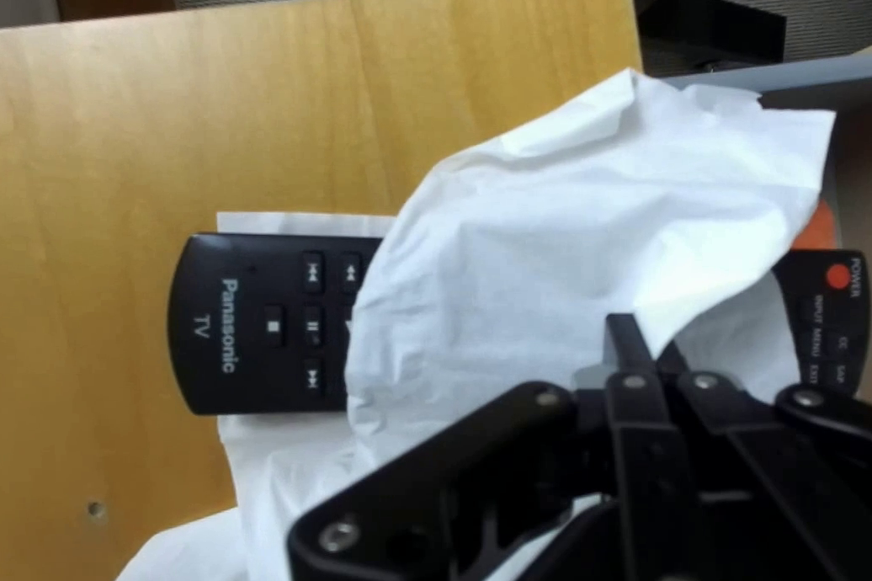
* **width of the black remote at pixel [264, 287] in scene (mm):** 48
